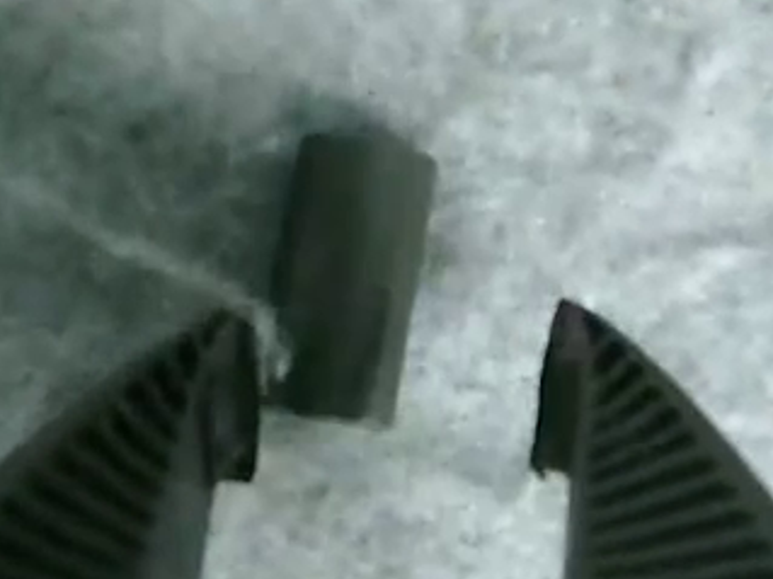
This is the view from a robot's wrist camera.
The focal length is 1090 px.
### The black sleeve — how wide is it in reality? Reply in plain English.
0.018m wide.

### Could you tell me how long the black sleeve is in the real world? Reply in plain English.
Best guess, 0.035m.

